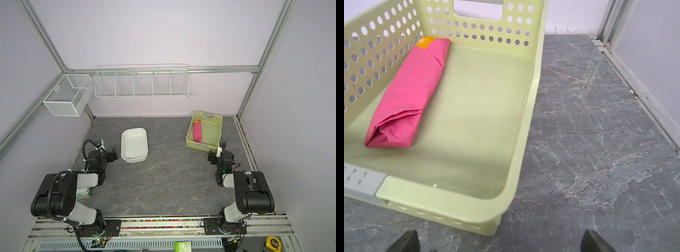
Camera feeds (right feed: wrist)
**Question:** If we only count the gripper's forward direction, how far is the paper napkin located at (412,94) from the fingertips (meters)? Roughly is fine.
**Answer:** Estimated 0.16 meters.

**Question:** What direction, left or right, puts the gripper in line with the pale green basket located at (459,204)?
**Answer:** From what I can see, left.

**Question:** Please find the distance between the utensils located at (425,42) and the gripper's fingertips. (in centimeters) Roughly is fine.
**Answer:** Roughly 30 centimeters.

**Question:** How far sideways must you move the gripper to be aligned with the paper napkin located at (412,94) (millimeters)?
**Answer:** Probably 99 millimeters to the left.

